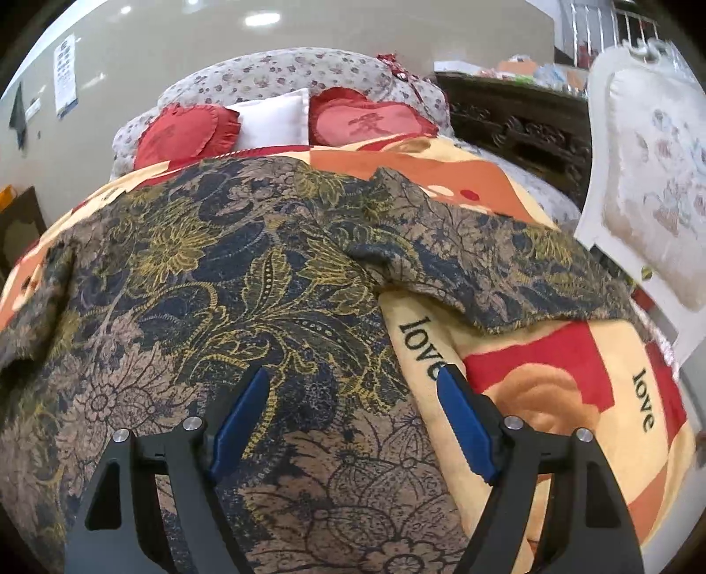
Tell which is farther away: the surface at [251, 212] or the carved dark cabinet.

the carved dark cabinet

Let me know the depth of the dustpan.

dustpan not found

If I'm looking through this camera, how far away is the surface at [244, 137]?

approximately 61.0 cm

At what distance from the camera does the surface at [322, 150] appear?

approximately 31.8 cm

